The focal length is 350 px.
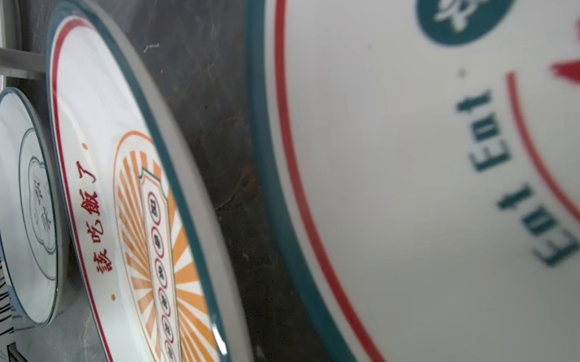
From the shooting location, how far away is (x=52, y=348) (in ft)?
1.167

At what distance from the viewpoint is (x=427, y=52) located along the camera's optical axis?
80 millimetres

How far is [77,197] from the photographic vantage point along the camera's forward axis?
189 millimetres

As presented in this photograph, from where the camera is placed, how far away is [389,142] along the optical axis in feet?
0.276

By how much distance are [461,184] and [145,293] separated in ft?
0.490

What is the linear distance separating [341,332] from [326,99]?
0.171ft

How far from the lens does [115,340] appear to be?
188mm

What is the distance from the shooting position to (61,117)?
168 millimetres

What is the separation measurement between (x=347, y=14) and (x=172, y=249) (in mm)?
100

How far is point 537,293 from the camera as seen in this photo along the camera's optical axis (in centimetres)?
7.1

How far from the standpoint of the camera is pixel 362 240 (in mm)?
89

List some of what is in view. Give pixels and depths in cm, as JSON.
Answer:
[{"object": "orange sunburst plate", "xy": [143, 241], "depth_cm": 15.6}]

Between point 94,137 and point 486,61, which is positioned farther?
point 94,137

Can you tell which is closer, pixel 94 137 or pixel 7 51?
pixel 94 137

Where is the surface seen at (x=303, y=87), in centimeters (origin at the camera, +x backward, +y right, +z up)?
(-8.8, 0.3, 2.1)

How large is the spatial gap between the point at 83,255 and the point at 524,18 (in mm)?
223

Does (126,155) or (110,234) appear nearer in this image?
(126,155)

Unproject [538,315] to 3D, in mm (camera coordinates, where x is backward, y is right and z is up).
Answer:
(-72, 48, -25)
